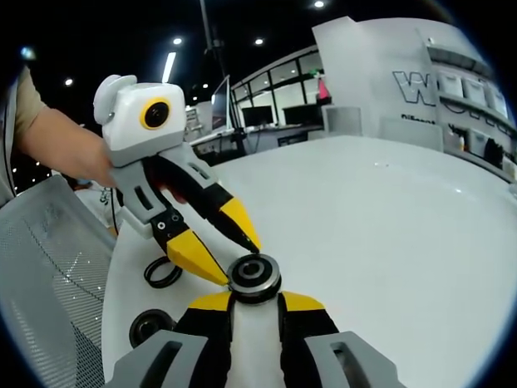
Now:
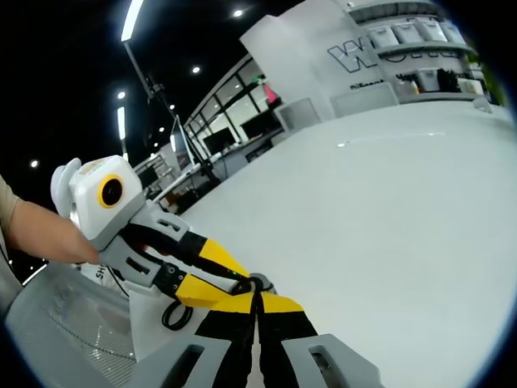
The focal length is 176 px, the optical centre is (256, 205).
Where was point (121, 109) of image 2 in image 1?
[173, 54]
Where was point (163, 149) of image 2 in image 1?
[200, 104]
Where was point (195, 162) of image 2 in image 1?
[230, 126]
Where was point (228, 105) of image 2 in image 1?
[277, 86]
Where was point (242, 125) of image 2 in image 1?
[284, 109]
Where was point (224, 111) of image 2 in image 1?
[272, 90]
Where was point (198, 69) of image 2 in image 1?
[261, 41]
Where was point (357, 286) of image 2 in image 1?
[362, 309]
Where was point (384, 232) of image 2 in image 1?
[400, 266]
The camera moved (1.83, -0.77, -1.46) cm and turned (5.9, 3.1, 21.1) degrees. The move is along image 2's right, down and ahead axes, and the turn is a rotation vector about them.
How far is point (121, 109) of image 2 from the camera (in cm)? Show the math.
In image 1: (173, 54)
Lens distortion: too large to triangulate
Depth ≈ 182.6 cm
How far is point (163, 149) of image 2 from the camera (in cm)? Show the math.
In image 1: (200, 104)
Lens distortion: too large to triangulate
Depth ≈ 439.6 cm
